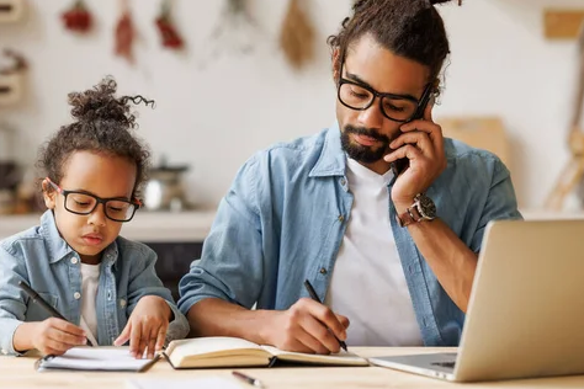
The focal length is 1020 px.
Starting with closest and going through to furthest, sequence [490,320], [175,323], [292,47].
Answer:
[490,320], [175,323], [292,47]

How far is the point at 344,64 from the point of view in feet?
6.49

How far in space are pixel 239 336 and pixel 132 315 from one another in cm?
21

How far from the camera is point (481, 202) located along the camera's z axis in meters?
2.10

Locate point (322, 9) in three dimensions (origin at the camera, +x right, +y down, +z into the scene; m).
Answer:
(0.14, -0.83, 4.60)

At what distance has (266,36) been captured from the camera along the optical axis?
4603 millimetres

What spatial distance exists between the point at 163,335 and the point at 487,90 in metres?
3.22

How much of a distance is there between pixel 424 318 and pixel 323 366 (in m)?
0.49

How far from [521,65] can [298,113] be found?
3.36 ft

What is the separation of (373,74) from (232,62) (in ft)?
9.02

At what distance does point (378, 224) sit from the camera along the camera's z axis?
6.84 ft

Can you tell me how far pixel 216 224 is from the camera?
6.85ft

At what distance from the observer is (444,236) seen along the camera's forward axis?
1.93 metres

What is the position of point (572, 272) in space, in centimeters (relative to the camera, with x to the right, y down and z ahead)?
(38, 11, 139)

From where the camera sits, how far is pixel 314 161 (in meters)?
2.14

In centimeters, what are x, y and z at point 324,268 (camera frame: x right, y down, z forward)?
(7, 15, 205)

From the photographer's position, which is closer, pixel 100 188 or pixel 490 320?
pixel 490 320

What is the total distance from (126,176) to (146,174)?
0.16 meters

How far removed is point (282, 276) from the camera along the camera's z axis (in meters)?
2.07

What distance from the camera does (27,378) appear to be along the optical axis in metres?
1.44

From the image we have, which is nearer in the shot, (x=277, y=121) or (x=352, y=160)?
(x=352, y=160)

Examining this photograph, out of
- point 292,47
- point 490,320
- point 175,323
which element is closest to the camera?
point 490,320

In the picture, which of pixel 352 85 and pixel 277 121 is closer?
pixel 352 85
